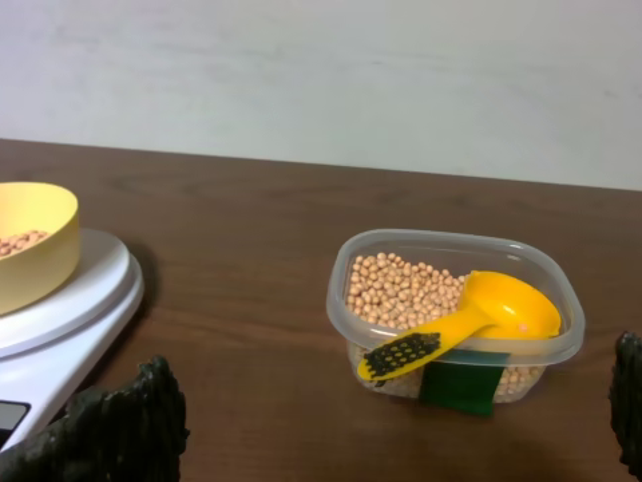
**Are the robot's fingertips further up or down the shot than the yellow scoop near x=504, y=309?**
down

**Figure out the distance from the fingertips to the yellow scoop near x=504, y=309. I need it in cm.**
21.8

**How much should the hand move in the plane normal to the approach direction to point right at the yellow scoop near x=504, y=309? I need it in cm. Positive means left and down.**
[-8.1, 9.6]

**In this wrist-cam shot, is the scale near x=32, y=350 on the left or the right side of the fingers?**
left

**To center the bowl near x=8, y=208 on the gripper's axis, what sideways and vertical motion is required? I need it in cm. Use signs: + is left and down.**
[28.2, 4.2]

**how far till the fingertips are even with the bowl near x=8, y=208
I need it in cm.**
22.8

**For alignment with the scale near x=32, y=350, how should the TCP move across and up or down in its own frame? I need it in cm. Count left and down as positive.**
[22.3, 10.6]

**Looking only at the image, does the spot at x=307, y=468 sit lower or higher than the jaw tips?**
lower

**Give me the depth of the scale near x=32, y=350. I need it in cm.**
27.2

